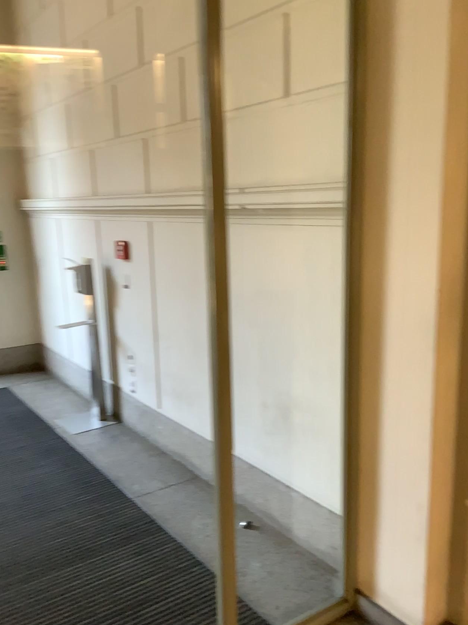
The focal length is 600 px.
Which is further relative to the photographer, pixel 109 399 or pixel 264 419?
pixel 109 399

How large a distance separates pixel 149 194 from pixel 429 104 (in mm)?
2172

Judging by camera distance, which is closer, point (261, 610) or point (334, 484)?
point (261, 610)

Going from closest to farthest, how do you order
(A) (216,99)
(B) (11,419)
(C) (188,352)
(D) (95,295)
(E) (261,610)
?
(E) (261,610) → (A) (216,99) → (C) (188,352) → (D) (95,295) → (B) (11,419)

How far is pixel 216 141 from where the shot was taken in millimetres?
3141

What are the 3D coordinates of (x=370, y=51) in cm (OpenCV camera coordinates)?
(51, -97, 223)

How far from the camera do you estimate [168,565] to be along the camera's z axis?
2.94 metres

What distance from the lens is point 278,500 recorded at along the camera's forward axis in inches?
124

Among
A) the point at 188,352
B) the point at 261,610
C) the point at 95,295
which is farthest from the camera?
the point at 95,295

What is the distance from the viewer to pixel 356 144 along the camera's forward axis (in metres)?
2.25

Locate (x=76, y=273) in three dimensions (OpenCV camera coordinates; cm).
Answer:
(-125, -31, 474)

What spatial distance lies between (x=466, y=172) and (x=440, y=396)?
0.81m

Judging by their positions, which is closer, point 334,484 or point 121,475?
point 334,484

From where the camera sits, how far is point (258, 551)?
3.04 metres

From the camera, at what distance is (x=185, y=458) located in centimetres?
402

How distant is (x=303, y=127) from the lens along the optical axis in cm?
269

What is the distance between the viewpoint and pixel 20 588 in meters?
2.80

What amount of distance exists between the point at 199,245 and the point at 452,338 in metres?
1.92

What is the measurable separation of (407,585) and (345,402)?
0.74 meters

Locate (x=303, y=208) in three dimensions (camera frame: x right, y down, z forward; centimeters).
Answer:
(31, -46, 267)

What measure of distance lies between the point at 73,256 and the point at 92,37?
1.67m

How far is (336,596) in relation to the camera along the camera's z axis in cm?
261

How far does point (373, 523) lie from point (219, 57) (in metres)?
2.46
